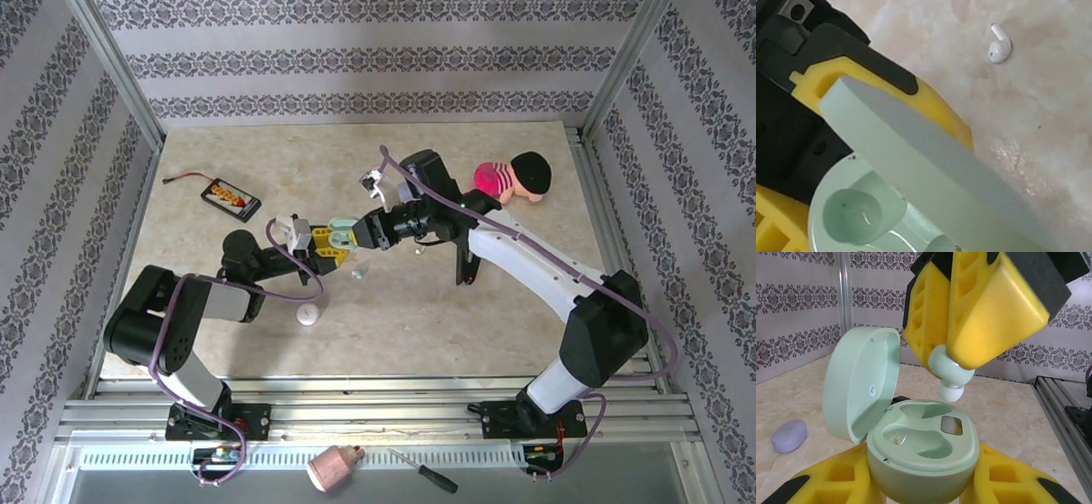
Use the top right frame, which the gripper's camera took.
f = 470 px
**Question:** Tell me the distance between the camera and the white earbud @ [998, 45]. Measure in inches.
**Answer:** 13.9 inches

**Question:** dist the white earbud @ [998, 45] to the spot at pixel [775, 235]? Measure in inches.
**Answer:** 10.1 inches

**Question:** am i right that the spot at pixel [1073, 185] is further from camera than the spot at pixel [874, 70]
**Answer:** yes

**Question:** Is distance camera to the spot at pixel [865, 7] smaller than 7 inches?
**Answer:** no

